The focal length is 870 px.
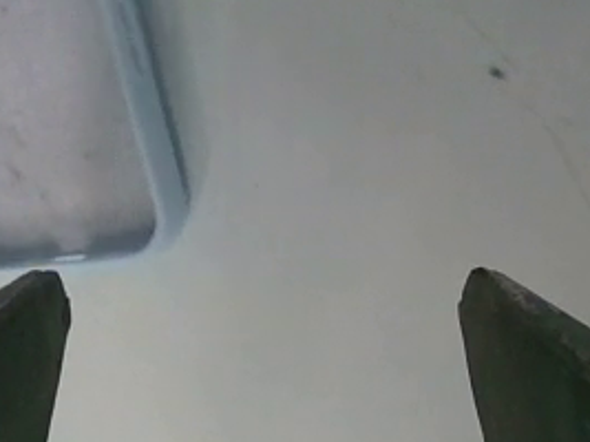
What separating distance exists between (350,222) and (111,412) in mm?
95

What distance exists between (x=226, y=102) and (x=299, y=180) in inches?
1.00

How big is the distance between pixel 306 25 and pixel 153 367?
10.4 centimetres

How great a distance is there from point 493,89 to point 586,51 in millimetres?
20

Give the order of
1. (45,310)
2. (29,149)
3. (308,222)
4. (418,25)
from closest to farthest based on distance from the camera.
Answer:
1. (45,310)
2. (418,25)
3. (308,222)
4. (29,149)

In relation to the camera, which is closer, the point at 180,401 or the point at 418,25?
the point at 418,25

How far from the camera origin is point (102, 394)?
24.7 centimetres

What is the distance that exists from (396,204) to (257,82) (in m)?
0.043

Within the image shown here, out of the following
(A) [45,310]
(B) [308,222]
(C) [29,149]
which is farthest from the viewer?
(C) [29,149]

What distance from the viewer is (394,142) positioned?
19.6 cm

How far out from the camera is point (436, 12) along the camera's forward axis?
0.603 feet

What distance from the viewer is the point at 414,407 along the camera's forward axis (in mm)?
215

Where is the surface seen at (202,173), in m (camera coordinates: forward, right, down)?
(0.215, -0.023, -0.012)

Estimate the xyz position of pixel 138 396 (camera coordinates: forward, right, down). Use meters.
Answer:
(0.243, -0.044, 0.049)

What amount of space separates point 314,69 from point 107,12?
0.054 metres

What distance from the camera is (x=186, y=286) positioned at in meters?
0.226

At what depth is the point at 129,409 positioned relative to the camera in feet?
0.807

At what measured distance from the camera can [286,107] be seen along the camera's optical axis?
202mm

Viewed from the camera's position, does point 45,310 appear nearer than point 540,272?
Yes

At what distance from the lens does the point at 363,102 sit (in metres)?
0.195

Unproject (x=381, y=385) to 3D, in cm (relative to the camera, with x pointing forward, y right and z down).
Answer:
(21.6, 2.1, 4.0)

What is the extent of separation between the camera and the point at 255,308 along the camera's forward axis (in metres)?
0.221

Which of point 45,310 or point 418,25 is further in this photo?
point 418,25
